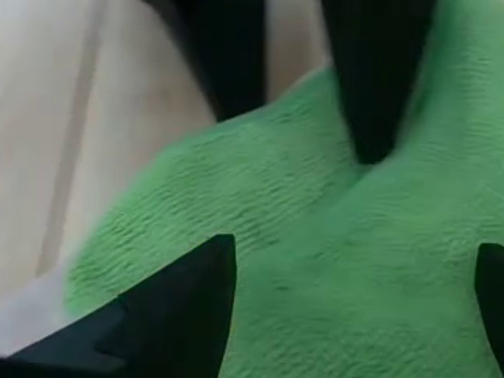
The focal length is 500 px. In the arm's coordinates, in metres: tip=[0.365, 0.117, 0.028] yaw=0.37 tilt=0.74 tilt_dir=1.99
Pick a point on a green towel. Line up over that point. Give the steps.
Green towel: pixel (498, 202)
Where the gripper would land: (357, 264)
Error right in the image ≈ 0.035 m
Error up in the image ≈ 0.016 m
Image right, in the arm's axes = (cos(yaw), sin(yaw)) = (cos(0.37), sin(0.37)) = (0.932, 0.362)
Image up, in the arm's axes = (-sin(yaw), cos(yaw)) = (-0.362, 0.932)
Move = error right × image right + error up × image up = 0.035 × (0.932, 0.362) + 0.016 × (-0.362, 0.932) = (0.027, 0.028) m
Target = tip + move = (0.365, 0.117) + (0.027, 0.028) = (0.392, 0.145) m
Length of the move = √(0.027² + 0.028²) = 0.039 m
Lined up before moving (within 0.02 m)? 0.039 ≥ 0.02, so no
